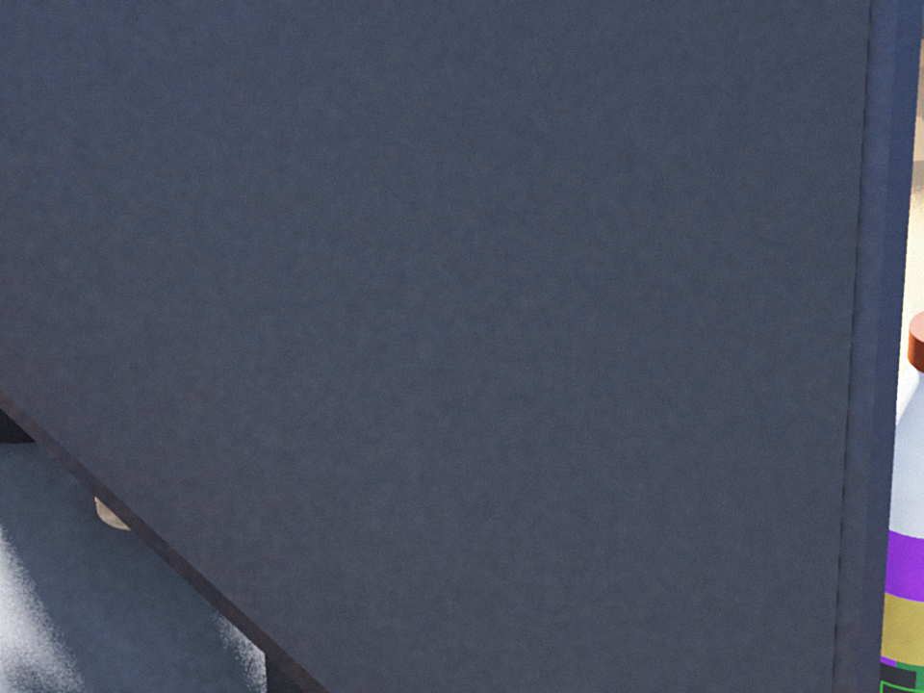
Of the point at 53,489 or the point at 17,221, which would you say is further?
the point at 53,489

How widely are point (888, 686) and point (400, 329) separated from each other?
12.33 inches

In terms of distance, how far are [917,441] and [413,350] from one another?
0.832 ft

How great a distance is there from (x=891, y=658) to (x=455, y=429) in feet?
0.95

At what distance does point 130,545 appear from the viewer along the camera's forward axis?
1.32 metres

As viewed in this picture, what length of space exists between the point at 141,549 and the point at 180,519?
0.594 feet

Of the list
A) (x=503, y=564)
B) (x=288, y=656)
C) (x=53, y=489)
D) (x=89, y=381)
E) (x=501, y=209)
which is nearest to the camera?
(x=501, y=209)

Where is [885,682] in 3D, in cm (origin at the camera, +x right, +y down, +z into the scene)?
(16.2, 12.9, 116.5)

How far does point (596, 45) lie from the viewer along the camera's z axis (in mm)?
809

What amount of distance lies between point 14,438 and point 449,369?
50.4 cm

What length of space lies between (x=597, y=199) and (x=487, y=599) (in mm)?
173

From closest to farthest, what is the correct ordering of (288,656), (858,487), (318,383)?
1. (858,487)
2. (318,383)
3. (288,656)

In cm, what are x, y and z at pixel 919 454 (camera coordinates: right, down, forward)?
(16.8, 4.0, 111.9)

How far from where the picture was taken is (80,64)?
1.09 meters

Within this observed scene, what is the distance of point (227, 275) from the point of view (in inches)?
41.06

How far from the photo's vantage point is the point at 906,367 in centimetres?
144.1

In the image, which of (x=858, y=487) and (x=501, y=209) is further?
(x=501, y=209)

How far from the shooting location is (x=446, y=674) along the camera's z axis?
99.4cm

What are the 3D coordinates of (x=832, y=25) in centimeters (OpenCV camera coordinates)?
(8.8, -7.6, 72.2)

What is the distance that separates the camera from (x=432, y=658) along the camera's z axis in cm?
99.9

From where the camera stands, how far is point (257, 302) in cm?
103.0

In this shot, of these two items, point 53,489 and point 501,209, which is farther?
point 53,489

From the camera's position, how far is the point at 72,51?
109.6cm
